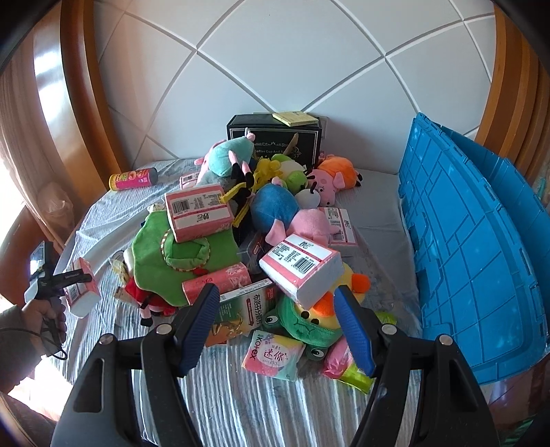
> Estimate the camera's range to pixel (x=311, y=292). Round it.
0.29 m.
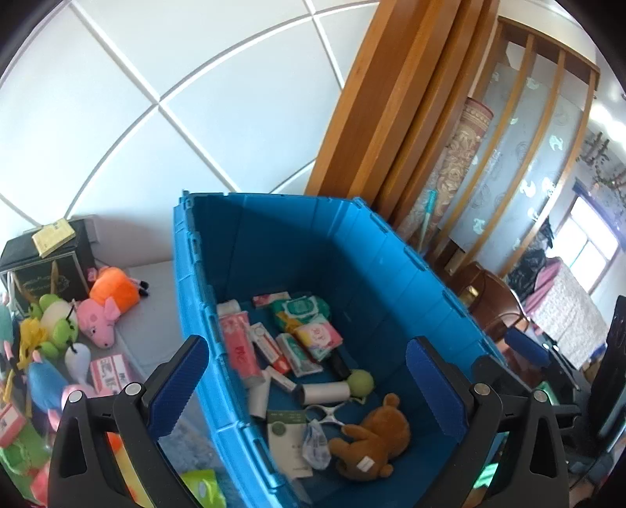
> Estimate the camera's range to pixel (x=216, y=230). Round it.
0.45 m.
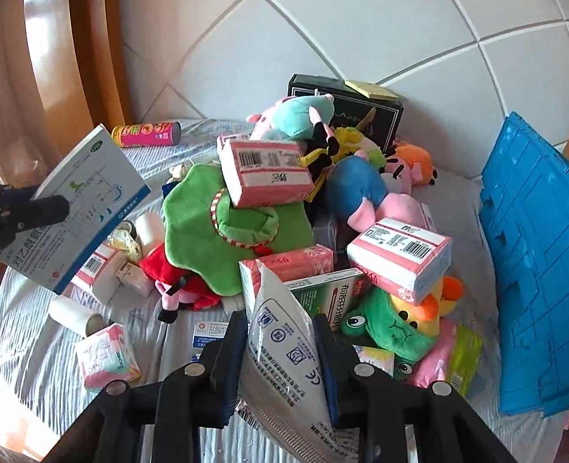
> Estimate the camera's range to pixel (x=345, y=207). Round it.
0.41 m.
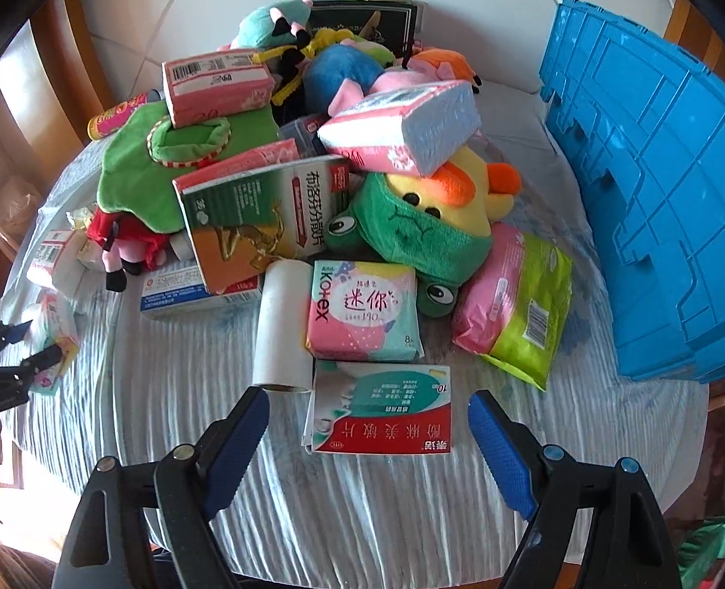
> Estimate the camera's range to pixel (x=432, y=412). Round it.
0.21 m.
